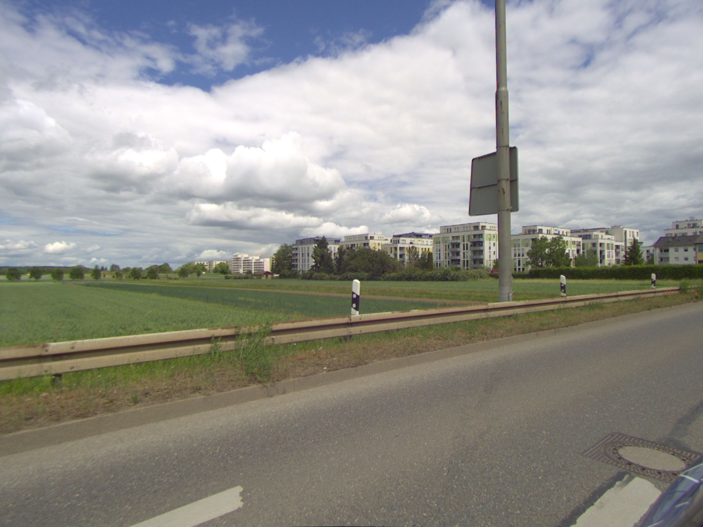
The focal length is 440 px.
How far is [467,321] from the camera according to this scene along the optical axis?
8.74 meters

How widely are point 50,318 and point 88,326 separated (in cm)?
635

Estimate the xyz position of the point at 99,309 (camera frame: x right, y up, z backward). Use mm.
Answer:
(-14624, -2579, -25164)

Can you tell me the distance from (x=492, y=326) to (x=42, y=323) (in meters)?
19.6

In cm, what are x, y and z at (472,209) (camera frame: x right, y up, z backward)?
(322, 138, -1161)

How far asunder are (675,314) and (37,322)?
83.5 feet

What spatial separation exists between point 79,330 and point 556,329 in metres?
15.8

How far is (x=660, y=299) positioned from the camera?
51.6ft

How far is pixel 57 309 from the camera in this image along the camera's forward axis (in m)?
27.5

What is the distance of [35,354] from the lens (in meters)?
12.0

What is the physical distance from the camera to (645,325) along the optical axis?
11.0 metres

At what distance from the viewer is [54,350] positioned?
41.3 feet

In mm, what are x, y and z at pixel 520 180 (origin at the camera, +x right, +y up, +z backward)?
(4023, 1913, -10449)

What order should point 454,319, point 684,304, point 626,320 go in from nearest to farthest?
point 454,319 → point 626,320 → point 684,304

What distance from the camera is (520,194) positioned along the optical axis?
1045 centimetres

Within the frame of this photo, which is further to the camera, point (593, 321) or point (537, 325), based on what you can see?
point (593, 321)

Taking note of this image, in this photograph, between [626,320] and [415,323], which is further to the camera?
[626,320]

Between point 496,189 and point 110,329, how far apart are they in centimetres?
1506

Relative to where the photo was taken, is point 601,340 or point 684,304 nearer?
point 601,340

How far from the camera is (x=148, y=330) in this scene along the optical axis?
54.8ft

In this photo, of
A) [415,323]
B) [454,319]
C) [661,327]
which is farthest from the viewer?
[661,327]

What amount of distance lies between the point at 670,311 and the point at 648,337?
6.63m

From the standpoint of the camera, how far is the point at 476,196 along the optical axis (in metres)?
11.5
